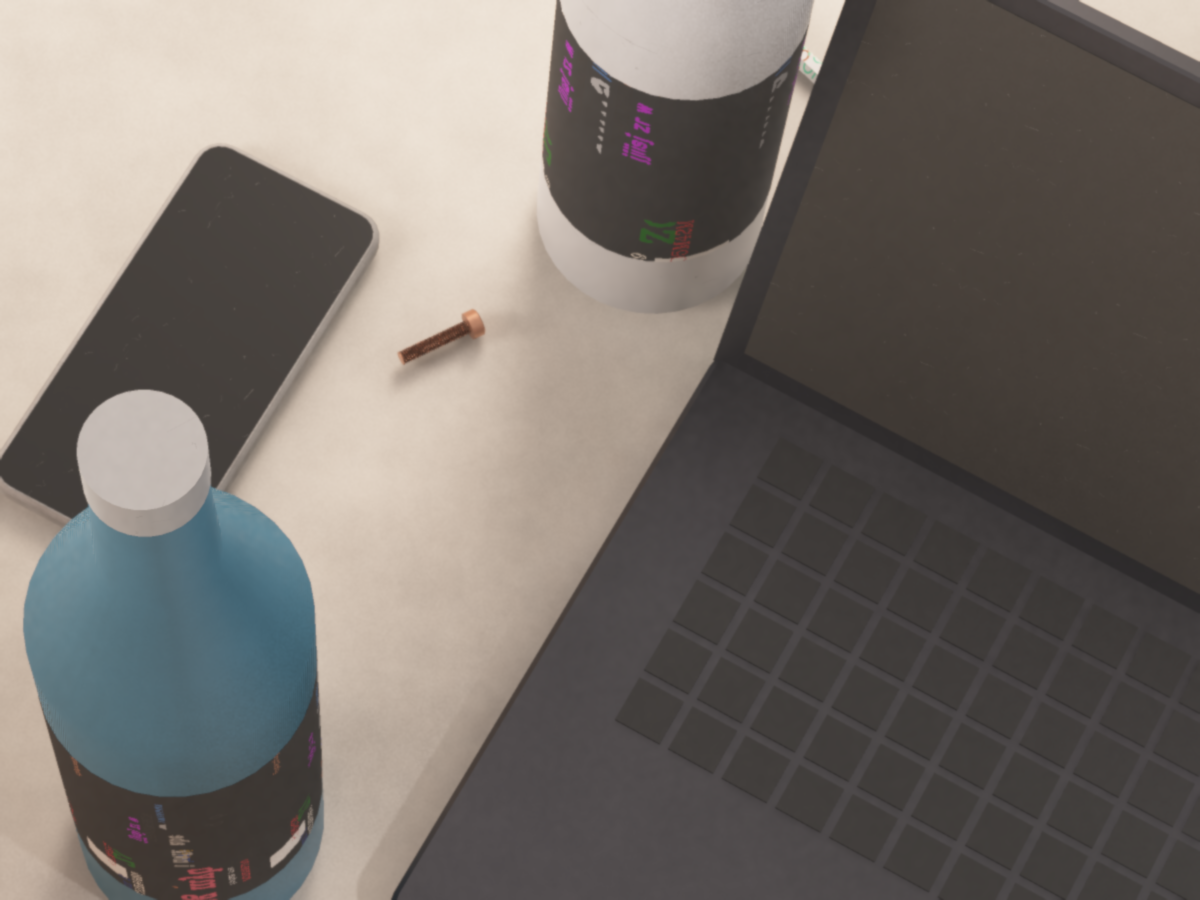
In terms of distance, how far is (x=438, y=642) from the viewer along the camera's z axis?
1.10 metres

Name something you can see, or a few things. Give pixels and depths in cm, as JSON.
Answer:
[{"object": "phone", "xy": [200, 321], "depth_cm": 113.3}, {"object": "bolt", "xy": [445, 337], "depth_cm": 113.8}]

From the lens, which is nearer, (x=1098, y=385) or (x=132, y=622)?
(x=132, y=622)

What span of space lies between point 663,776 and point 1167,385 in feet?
0.65

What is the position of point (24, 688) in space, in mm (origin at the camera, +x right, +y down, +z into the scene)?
(-181, 75, 1090)

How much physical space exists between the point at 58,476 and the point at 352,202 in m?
0.14

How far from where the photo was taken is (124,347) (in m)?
1.13

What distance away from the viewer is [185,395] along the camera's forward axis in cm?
112.3

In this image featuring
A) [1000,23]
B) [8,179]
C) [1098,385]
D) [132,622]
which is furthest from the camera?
[8,179]

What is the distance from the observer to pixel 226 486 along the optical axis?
3.654 feet

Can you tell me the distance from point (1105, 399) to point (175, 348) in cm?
30.1

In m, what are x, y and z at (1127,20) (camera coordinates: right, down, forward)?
(0.184, -0.149, 1.207)

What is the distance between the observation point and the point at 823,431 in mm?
1127

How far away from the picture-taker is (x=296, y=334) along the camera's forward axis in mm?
1133

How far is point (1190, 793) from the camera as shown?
1.09m

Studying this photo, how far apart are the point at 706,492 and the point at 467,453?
0.08 m

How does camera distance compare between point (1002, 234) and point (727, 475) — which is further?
point (727, 475)

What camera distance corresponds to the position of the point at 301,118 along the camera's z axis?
1173 mm
